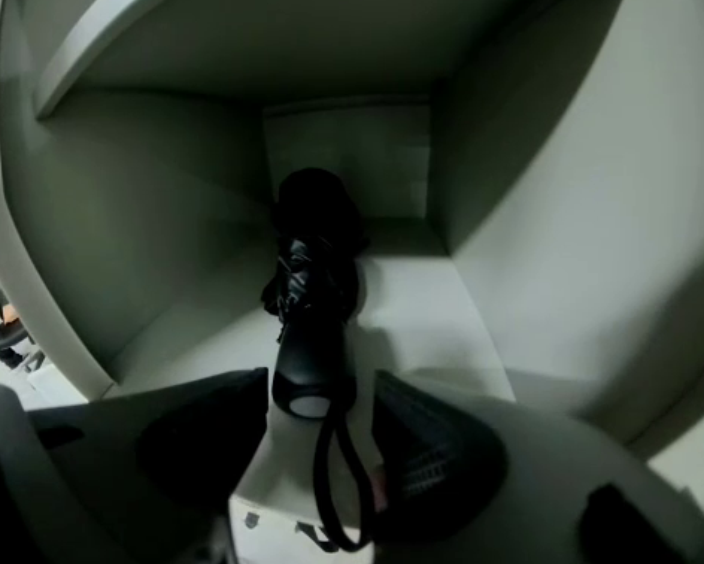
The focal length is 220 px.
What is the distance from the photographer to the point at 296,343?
11.0cm

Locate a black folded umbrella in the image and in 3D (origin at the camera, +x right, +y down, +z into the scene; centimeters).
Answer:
[310, 284], at (-2.4, 0.2, 13.4)

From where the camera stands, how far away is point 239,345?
0.153m

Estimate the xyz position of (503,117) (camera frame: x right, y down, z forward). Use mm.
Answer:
(109, -109, 121)

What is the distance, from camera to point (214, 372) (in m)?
0.131

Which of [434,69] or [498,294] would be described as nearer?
[498,294]

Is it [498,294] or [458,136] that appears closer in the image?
[498,294]

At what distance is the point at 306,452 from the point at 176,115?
0.981 ft

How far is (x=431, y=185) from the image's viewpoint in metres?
0.344

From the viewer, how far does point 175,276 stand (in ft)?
0.616

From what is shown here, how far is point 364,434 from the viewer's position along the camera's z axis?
0.351 feet

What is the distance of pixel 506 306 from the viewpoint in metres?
0.143

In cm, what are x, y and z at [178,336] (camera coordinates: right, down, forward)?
(-14.2, 4.9, 15.3)

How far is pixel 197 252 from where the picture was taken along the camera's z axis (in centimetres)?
21.8

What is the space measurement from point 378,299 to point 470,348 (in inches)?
3.37

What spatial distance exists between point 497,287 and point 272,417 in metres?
0.170

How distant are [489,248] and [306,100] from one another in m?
0.354

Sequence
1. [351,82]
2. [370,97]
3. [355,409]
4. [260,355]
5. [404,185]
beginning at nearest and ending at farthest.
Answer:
[355,409], [260,355], [351,82], [370,97], [404,185]
